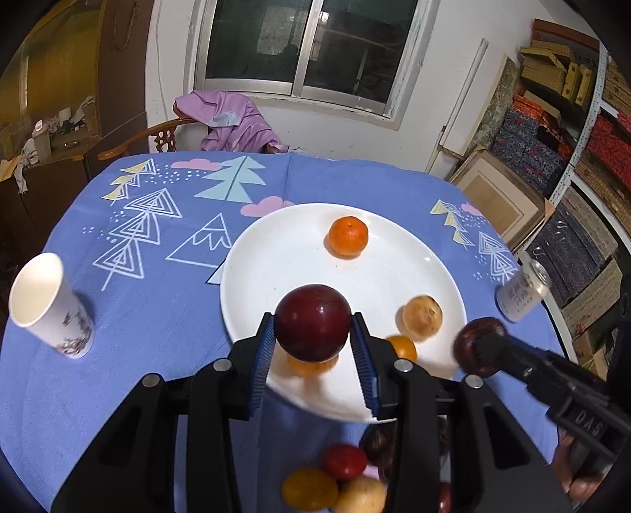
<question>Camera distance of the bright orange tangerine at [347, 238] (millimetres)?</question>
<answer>Around 270 millimetres.</answer>
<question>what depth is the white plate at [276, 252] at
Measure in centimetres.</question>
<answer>I'd say 26.6 centimetres.</answer>
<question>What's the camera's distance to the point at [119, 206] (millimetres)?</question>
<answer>I'd estimate 278 millimetres.</answer>
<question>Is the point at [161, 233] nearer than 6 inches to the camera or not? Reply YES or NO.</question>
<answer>NO</answer>
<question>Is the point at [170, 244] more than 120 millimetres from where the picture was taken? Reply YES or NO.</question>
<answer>YES</answer>
